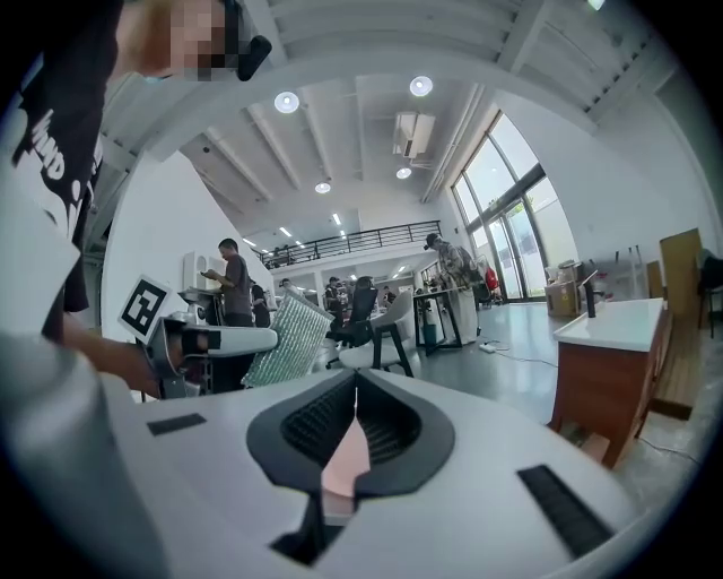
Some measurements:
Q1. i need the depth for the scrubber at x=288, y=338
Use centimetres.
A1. Around 19.7cm.

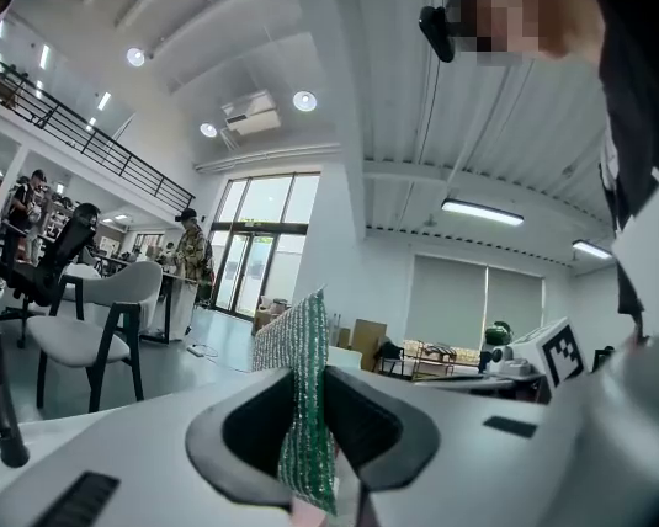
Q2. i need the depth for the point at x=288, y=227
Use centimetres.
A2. Around 457.1cm.

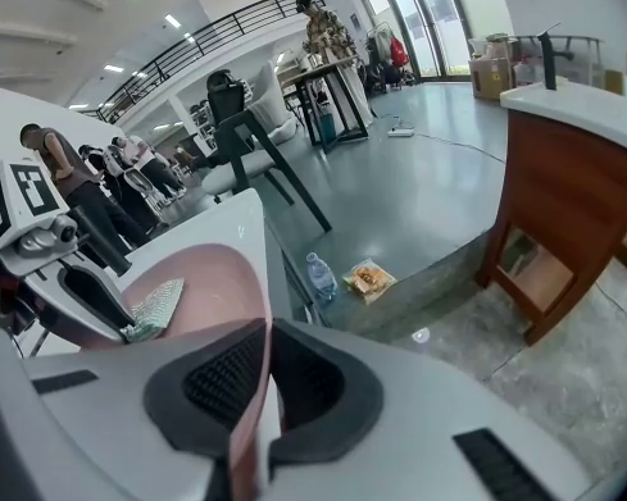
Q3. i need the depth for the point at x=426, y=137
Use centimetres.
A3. Around 132.7cm.

